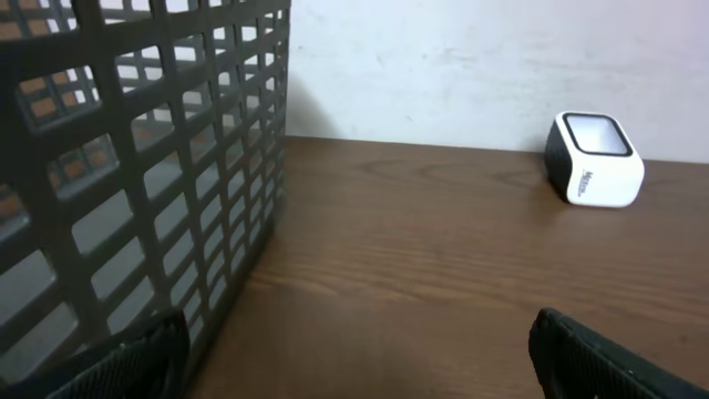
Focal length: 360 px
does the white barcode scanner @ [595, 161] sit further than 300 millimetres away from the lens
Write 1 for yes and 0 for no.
1
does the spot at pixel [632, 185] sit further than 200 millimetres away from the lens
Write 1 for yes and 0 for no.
1
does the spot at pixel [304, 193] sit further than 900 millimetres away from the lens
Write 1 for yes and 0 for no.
0
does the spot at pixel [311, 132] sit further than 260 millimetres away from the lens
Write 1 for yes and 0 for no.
1
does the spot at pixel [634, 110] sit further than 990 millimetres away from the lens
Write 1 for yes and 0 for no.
0
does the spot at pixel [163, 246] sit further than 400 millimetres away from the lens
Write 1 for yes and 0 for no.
0
